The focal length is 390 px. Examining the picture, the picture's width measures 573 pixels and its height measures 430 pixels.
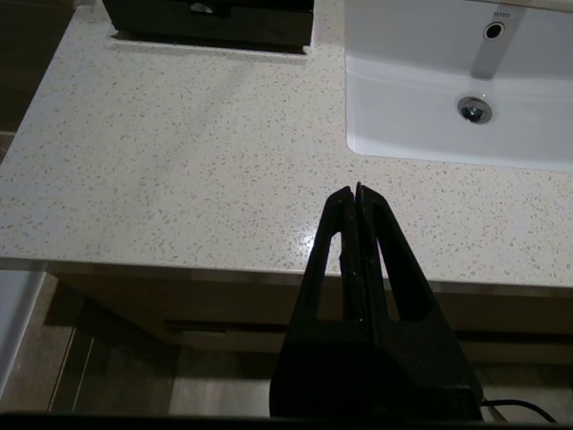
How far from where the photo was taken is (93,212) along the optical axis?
1.171ft

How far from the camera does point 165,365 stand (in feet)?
3.27

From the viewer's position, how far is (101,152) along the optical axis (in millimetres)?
386

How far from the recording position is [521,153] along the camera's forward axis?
1.884 ft

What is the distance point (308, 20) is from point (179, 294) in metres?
0.35

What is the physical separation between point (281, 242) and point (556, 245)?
0.869 ft

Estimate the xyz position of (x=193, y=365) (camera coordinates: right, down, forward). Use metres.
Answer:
(-0.259, 0.424, 1.115)

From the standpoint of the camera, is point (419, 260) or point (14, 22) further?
point (14, 22)

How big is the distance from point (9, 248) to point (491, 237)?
1.385 feet

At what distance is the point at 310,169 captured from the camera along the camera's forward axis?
0.38m

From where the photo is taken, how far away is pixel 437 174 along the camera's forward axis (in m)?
0.38

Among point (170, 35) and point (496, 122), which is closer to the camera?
point (170, 35)

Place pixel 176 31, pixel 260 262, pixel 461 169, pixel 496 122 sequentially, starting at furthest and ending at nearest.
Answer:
pixel 496 122 → pixel 176 31 → pixel 461 169 → pixel 260 262

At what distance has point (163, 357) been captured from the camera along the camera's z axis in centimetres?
97.7

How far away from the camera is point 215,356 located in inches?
44.26

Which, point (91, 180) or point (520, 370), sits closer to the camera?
point (91, 180)

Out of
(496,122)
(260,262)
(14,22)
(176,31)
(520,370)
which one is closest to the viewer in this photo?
(260,262)

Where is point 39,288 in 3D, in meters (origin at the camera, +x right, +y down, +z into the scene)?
(-0.346, 0.104, 0.579)

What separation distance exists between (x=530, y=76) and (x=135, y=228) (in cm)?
63.8

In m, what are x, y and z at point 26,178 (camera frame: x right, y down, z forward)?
(-0.232, -0.033, 0.371)

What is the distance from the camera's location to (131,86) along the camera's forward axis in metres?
0.42

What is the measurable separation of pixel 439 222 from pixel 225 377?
3.045 feet

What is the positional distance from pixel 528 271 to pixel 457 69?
0.40 m
